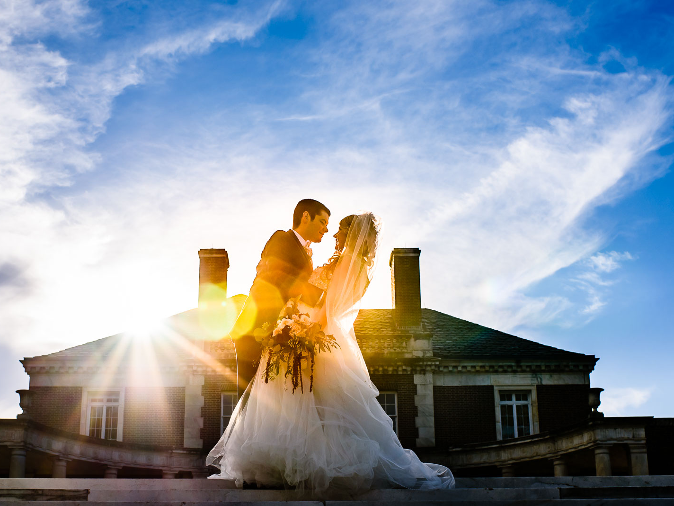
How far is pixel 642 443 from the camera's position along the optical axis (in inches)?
669

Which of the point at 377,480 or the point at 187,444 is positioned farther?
the point at 187,444

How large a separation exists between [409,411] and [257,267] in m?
19.4

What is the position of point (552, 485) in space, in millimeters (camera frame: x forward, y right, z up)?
(5954, 1790, -1937)

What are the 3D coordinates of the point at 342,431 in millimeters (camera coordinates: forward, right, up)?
(5731, 44, -1436)

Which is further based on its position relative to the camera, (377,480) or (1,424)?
(1,424)

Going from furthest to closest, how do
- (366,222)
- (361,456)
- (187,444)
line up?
(187,444), (366,222), (361,456)

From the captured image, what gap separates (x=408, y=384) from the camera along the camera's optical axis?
25086 mm

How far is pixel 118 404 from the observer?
24789 mm

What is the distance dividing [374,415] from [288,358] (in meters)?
0.85

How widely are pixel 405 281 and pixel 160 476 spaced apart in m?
11.3

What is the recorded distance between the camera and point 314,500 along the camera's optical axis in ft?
17.7

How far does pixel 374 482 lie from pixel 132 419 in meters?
20.7

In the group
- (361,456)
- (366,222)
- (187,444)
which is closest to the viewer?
(361,456)

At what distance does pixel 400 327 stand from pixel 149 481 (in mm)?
20989

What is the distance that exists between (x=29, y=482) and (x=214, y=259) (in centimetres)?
2172

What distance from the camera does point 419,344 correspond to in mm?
25465

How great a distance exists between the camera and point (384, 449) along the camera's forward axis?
5808mm

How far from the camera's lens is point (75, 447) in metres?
18.2

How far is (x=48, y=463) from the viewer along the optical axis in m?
20.5

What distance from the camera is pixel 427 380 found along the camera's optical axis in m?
25.1

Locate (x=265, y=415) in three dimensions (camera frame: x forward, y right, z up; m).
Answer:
(5.88, -0.59, -1.34)

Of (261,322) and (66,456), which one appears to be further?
(66,456)
